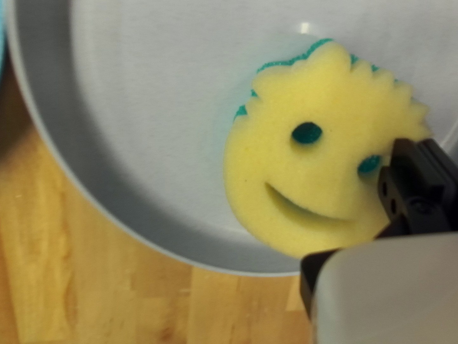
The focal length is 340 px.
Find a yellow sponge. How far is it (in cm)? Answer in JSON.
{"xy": [304, 166], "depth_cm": 15.6}
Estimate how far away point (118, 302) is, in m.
0.221
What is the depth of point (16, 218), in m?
0.184
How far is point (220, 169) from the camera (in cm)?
19.2
